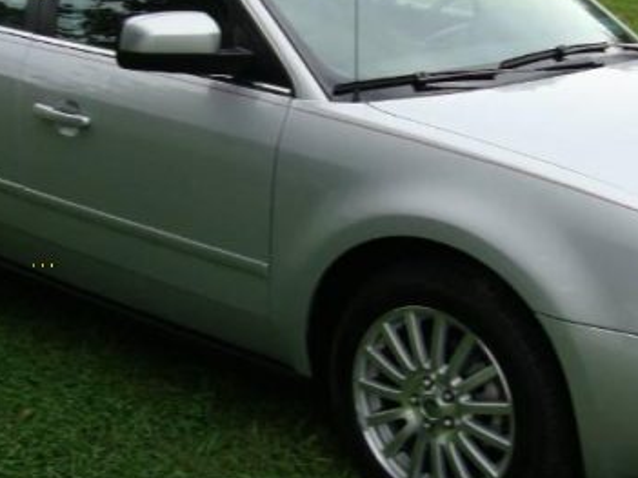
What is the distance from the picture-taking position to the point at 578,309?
3166 millimetres

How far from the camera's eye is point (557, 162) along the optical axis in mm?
3309

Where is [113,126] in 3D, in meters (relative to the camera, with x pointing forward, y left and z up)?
(4.22, 0.63, 0.35)

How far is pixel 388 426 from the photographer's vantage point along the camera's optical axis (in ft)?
12.1

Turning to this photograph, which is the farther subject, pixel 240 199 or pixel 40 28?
pixel 40 28

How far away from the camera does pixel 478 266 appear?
3389mm

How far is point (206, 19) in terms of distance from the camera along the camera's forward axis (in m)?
3.86

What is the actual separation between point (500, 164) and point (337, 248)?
0.54m

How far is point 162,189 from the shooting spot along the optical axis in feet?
13.4

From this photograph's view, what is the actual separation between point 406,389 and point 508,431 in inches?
12.8

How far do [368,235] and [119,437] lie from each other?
1126 millimetres

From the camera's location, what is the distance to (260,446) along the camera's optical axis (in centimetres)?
412

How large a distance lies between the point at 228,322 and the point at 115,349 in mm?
947

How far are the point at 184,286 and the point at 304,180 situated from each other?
2.05 feet

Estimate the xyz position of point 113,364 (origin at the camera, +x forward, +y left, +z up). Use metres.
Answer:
(4.74, 0.70, -0.42)

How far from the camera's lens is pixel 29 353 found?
15.8ft

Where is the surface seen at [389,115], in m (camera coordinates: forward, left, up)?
(3.64, -0.19, 0.33)

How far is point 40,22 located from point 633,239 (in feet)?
7.62

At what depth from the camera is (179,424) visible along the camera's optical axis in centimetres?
426
